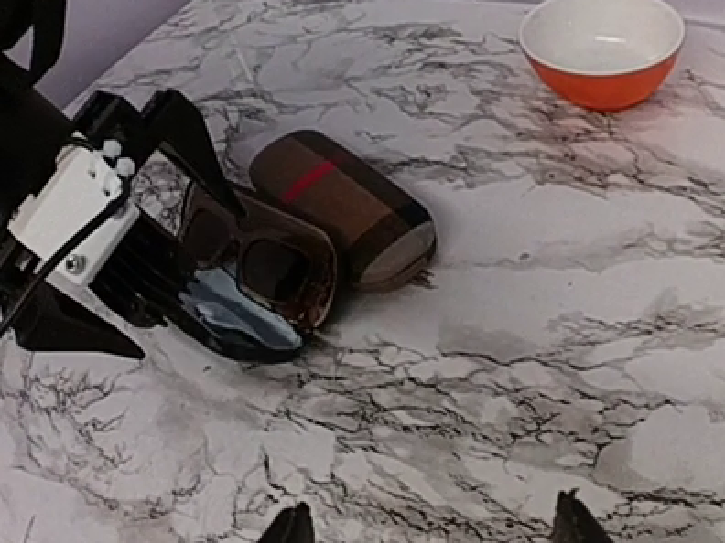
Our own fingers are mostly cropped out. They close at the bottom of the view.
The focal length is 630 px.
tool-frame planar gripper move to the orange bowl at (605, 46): Right 13.7 cm, up 0.5 cm
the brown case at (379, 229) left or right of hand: Left
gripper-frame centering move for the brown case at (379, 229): Left 2.5 cm, down 7.4 cm
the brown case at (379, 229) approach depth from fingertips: 25.3 cm
